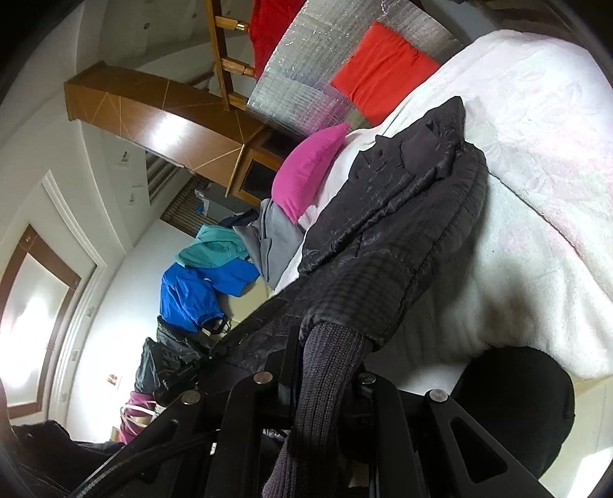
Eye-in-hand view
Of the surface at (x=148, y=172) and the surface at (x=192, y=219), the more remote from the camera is the surface at (x=192, y=219).
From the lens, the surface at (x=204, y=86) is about 2566 millimetres away.
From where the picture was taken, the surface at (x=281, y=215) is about 1002 millimetres away.
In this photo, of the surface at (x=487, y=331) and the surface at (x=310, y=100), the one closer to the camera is the surface at (x=487, y=331).
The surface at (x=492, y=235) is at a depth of 185 millimetres.
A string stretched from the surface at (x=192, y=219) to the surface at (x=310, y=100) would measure 3847 millimetres.
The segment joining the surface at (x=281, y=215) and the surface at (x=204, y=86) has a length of 3388 millimetres.
